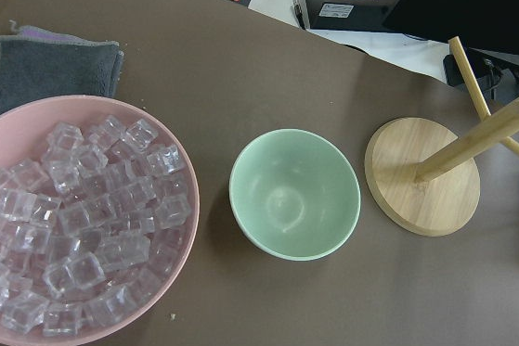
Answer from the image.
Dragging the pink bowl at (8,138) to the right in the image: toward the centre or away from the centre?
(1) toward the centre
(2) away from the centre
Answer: (1) toward the centre
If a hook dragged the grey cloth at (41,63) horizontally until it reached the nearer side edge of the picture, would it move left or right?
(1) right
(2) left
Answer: (2) left
